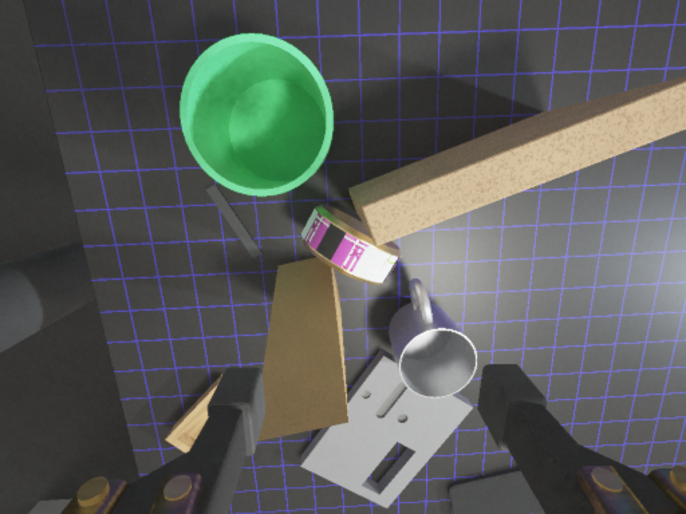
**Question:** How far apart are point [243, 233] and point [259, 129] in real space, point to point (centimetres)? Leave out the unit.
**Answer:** 9.8

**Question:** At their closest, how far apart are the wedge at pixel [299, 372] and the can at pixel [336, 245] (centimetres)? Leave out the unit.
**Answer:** 1.0

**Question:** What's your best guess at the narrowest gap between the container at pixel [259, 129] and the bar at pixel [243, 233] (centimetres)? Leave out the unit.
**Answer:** 2.9

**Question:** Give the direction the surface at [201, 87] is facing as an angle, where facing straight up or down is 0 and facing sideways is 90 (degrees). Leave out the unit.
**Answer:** 90

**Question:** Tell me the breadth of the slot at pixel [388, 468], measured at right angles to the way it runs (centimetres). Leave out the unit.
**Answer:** 2.7

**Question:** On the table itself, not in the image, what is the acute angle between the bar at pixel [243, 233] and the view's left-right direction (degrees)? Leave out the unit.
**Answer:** 59

